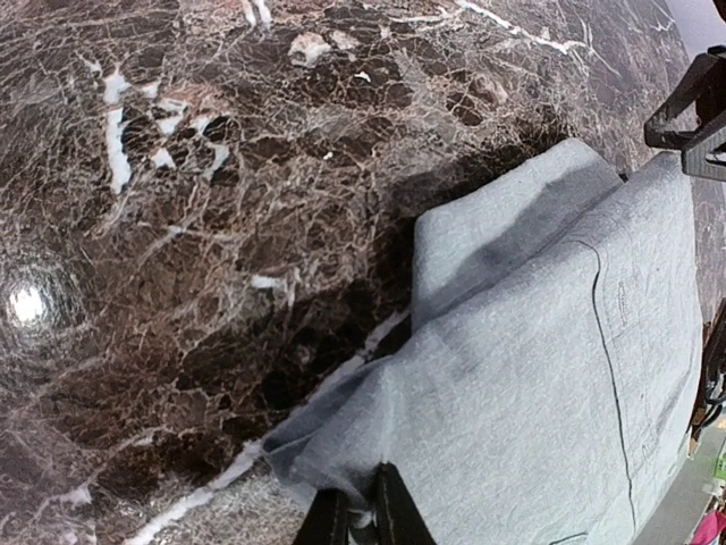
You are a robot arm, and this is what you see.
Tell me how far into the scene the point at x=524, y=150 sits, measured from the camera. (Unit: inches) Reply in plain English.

The point at x=524, y=150 sits 6.5 inches from the camera.

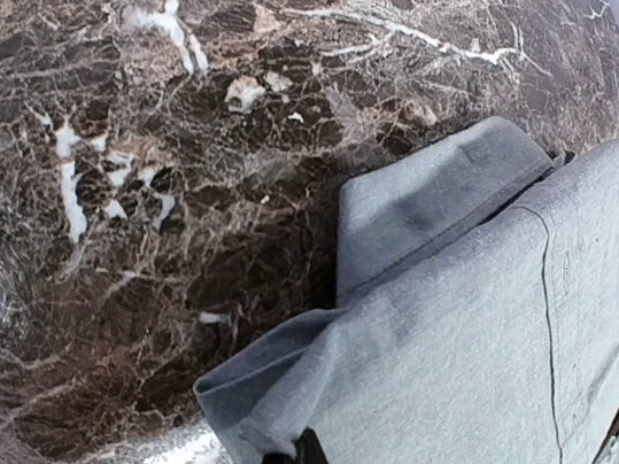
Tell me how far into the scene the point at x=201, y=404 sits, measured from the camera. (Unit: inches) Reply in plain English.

The point at x=201, y=404 sits 4.7 inches from the camera.

